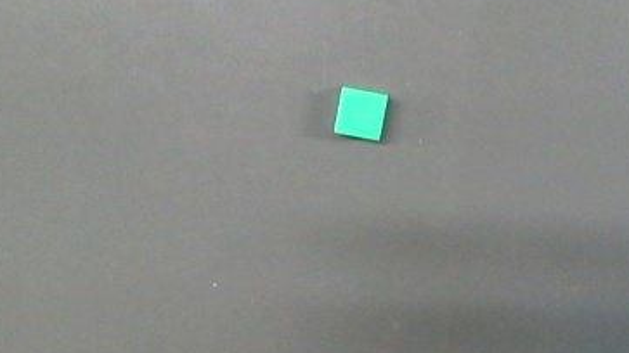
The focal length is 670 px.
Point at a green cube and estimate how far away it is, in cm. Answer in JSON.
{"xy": [361, 111], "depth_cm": 51.6}
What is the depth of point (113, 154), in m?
0.55
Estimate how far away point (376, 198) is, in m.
0.56
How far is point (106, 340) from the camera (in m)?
0.58
